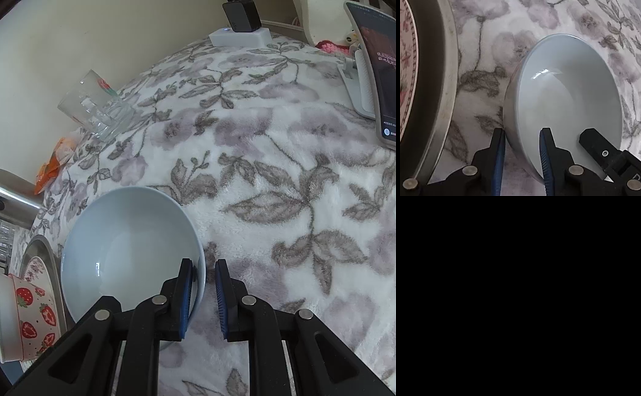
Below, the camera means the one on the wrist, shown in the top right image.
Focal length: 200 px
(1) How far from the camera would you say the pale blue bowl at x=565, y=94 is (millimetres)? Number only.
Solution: 162
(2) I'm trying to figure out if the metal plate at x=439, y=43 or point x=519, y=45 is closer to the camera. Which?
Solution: metal plate at x=439, y=43
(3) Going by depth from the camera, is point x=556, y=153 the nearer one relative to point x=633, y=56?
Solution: yes
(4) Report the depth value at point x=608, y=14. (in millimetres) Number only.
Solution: 270
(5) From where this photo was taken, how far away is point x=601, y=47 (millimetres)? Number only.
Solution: 235
